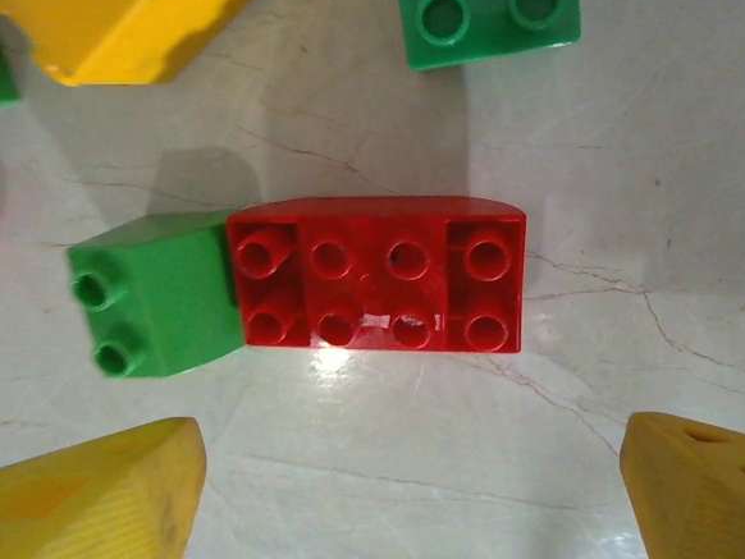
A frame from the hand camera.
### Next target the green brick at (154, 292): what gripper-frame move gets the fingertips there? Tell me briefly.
It's 5.5 cm left, 1.8 cm up and 2.4 cm forward.

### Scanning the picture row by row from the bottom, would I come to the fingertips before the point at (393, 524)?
No.

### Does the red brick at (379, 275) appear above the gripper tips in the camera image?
Yes.

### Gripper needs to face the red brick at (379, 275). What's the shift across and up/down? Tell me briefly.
Needs 0.7 cm left and 2.1 cm up to point at the red brick at (379, 275).

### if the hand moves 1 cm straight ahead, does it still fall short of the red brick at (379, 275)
Yes.

